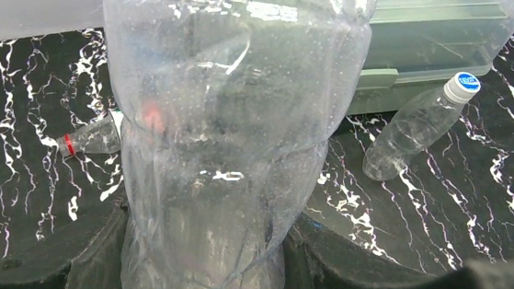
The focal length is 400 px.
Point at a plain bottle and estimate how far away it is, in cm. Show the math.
Pixel: (425, 120)
Edges: (404, 106), (434, 141)
Apparent size = √((434 − 404)² + (141 − 106)²) = 46 px
Physical size ≈ 5.9 cm
Distance = focal length × physical size / apparent size = 400 × 5.9 / 46 = 51.3 cm
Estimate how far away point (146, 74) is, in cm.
7.6
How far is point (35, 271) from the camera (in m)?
0.07
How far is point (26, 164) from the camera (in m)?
0.59
